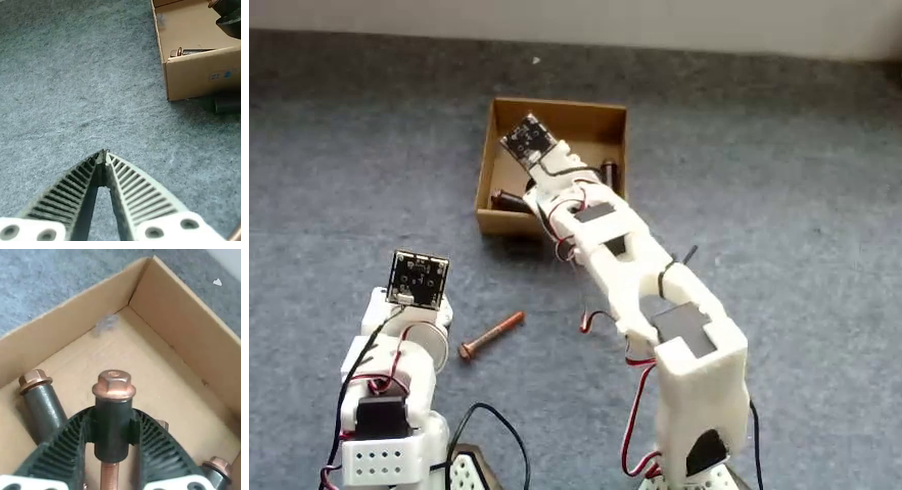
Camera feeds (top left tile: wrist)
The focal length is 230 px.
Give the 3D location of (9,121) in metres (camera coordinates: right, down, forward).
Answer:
(-0.123, 0.001, 0.250)

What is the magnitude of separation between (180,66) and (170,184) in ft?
0.293

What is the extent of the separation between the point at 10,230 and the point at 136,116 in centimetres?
15.2

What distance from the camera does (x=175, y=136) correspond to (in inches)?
7.54

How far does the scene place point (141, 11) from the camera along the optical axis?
0.951 feet

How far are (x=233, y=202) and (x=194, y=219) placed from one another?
9.8cm

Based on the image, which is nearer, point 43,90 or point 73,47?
point 43,90

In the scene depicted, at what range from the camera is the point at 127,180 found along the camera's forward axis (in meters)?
0.104

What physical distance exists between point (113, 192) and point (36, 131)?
0.155 meters

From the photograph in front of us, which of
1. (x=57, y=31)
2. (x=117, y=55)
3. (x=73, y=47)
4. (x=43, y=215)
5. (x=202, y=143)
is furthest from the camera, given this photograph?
(x=57, y=31)

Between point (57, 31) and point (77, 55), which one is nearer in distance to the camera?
point (77, 55)

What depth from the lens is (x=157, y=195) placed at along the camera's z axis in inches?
3.67

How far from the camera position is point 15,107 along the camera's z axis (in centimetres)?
25.9

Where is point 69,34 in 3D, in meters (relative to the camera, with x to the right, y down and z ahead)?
(-0.068, -0.115, 0.304)

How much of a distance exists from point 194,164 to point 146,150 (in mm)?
39

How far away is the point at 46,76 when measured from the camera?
273mm

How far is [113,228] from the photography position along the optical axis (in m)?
0.167

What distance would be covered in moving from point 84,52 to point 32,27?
0.389ft

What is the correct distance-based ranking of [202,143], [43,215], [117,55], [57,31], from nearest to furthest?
[43,215]
[202,143]
[117,55]
[57,31]

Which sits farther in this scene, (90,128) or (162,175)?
(90,128)

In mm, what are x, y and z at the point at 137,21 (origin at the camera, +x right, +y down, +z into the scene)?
(21, -124, 282)

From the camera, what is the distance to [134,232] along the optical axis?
7.7 centimetres

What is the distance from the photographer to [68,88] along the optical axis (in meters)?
0.253
